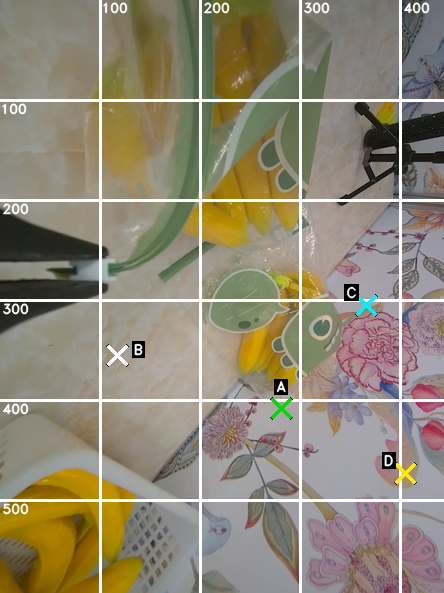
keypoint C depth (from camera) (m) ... 0.539
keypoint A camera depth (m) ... 0.477
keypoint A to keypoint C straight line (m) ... 0.276
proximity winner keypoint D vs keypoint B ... keypoint B
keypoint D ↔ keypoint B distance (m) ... 0.406
